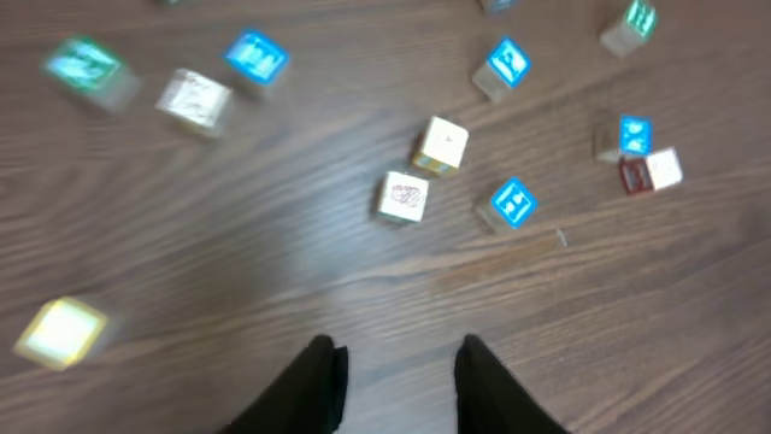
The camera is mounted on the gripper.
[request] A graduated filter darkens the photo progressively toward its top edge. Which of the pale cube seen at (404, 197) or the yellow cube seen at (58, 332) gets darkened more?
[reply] the pale cube
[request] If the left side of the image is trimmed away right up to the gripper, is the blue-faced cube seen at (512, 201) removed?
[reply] no
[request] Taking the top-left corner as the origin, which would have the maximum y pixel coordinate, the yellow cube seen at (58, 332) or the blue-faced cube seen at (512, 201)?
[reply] the yellow cube
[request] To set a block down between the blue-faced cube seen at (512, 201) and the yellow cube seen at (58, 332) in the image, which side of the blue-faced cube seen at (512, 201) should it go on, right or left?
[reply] left
